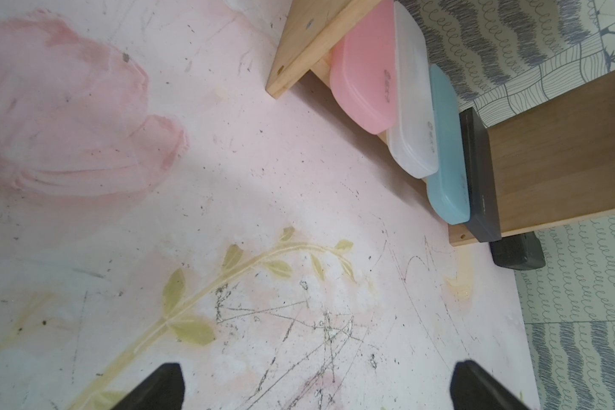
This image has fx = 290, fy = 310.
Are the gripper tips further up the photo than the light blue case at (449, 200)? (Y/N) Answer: N
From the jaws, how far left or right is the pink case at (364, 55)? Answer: Right by 4.1 centimeters
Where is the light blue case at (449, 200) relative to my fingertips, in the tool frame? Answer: Right by 14.5 centimeters / down by 4.0 centimeters / forward by 22.6 centimeters
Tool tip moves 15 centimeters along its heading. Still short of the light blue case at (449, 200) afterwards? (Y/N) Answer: Y
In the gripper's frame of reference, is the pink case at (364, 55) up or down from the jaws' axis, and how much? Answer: Up by 9.2 centimeters
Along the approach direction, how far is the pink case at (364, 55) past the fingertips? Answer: 22.6 centimeters
